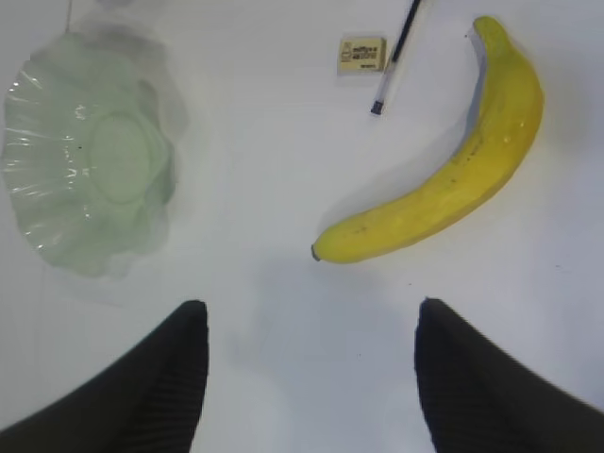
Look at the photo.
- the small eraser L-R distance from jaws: Right by 3.7 cm
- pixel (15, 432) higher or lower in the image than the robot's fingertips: Lower
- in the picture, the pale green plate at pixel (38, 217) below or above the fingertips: Above
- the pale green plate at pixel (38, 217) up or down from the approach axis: Down
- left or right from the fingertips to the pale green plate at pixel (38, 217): Left
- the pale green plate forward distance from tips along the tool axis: 33.5 cm
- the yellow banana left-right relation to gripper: Right
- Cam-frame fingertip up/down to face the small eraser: Up
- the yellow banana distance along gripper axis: 17.2 cm
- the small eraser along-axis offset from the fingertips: 24.5 cm
